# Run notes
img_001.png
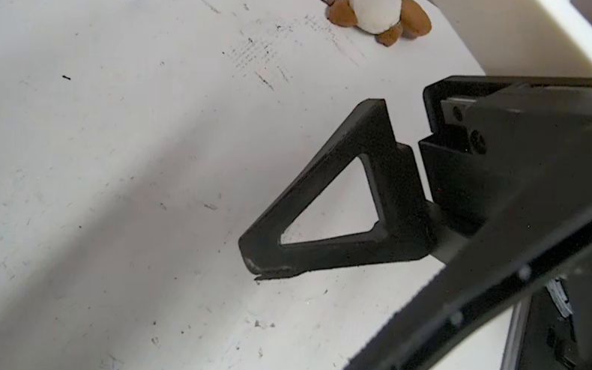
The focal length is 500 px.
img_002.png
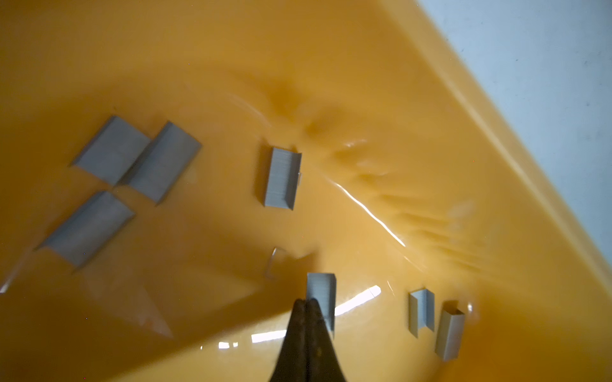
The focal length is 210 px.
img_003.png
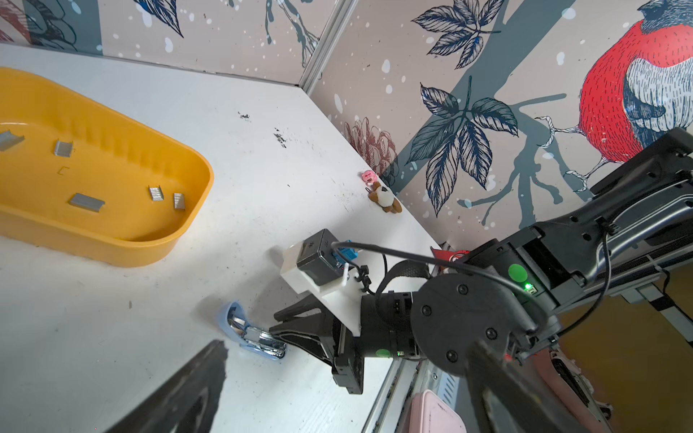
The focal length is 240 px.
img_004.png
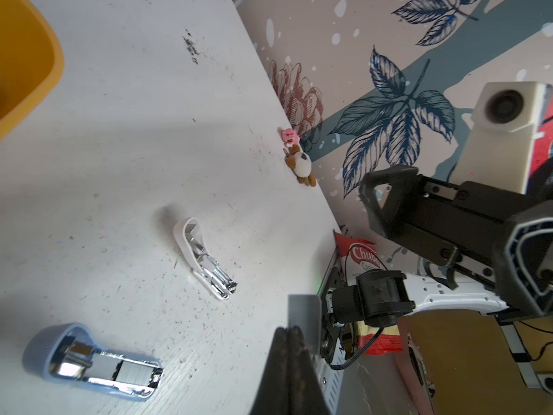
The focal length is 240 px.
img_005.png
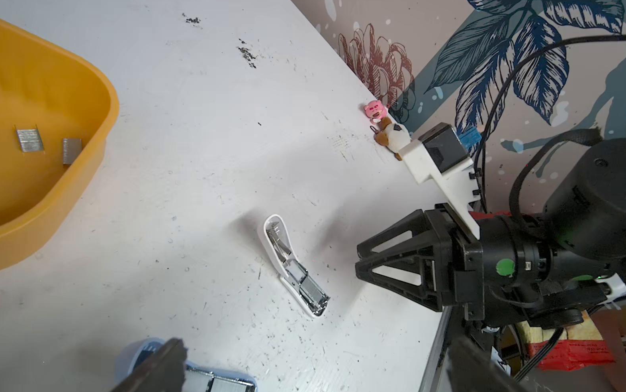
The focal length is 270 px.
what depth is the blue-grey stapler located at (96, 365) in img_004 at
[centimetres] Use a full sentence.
Measured from the camera, the blue-grey stapler located at (96, 365) in img_004 is 17.4 cm away.
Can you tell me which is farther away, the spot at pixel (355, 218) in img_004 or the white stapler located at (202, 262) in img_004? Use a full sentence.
Between the white stapler located at (202, 262) in img_004 and the spot at pixel (355, 218) in img_004, the one that lies farther from the camera is the spot at pixel (355, 218) in img_004.
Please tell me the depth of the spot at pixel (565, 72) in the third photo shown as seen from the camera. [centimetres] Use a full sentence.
The camera sees the spot at pixel (565, 72) in the third photo shown at a depth of 53.5 cm.
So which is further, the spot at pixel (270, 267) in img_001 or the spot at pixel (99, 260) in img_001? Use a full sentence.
Between the spot at pixel (270, 267) in img_001 and the spot at pixel (99, 260) in img_001, the more distant from the lens is the spot at pixel (99, 260) in img_001.
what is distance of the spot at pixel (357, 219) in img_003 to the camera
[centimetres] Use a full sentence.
The depth of the spot at pixel (357, 219) in img_003 is 59.3 cm.
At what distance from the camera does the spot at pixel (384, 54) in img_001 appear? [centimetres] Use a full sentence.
Looking through the camera, the spot at pixel (384, 54) in img_001 is about 49.6 cm away.
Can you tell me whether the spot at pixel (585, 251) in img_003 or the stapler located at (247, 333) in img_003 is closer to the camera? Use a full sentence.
In the comparison between the spot at pixel (585, 251) in img_003 and the stapler located at (247, 333) in img_003, the closer to the camera is the spot at pixel (585, 251) in img_003.
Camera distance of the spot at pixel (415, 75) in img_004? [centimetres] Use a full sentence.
Looking through the camera, the spot at pixel (415, 75) in img_004 is about 54.0 cm away.
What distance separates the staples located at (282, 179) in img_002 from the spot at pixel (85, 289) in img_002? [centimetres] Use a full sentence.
A string stretched from the staples located at (282, 179) in img_002 to the spot at pixel (85, 289) in img_002 would measure 8.0 cm.
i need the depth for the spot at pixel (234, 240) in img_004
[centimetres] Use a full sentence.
In camera coordinates, the spot at pixel (234, 240) in img_004 has a depth of 34.3 cm.
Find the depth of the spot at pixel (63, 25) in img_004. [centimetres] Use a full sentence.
Seen from the camera, the spot at pixel (63, 25) in img_004 lies at a depth of 25.1 cm.
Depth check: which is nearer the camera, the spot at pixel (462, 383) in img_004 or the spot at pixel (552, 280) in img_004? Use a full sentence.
Out of the spot at pixel (462, 383) in img_004 and the spot at pixel (552, 280) in img_004, closest to the camera is the spot at pixel (552, 280) in img_004.
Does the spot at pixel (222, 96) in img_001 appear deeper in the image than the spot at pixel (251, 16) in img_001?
no
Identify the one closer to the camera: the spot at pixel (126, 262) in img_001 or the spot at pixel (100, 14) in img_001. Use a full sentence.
Comparing the spot at pixel (126, 262) in img_001 and the spot at pixel (100, 14) in img_001, the smaller distance from the camera belongs to the spot at pixel (126, 262) in img_001.
